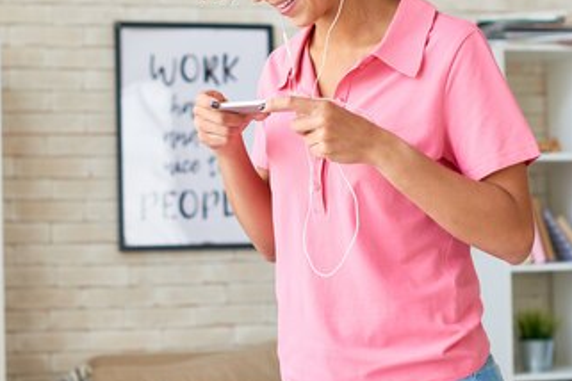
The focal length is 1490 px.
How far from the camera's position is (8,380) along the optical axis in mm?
4673

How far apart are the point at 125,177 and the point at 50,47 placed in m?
0.48

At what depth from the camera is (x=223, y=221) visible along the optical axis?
4.87 metres

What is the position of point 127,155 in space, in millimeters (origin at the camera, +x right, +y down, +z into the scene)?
(-513, -113, 4792)

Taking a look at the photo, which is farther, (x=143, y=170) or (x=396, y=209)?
(x=143, y=170)

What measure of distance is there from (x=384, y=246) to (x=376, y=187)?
0.25ft

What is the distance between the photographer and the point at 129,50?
4798 mm

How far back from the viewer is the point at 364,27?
2052 millimetres

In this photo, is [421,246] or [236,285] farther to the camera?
[236,285]

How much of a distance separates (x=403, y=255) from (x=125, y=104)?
297 centimetres

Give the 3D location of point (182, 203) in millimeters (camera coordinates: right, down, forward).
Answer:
(-337, 44, 4830)

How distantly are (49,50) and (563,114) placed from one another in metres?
1.77

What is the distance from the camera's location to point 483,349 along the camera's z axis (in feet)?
6.35

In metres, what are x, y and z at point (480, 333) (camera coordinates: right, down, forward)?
(0.25, 0.19, 1.95)

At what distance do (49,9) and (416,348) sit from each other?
3.10 m

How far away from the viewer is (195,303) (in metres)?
4.89

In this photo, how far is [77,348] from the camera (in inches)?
187

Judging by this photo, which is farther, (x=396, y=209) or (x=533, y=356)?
(x=533, y=356)

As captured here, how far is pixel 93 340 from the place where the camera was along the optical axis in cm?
477

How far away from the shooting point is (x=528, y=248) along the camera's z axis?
1.98m

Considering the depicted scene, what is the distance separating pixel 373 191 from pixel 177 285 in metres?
2.99
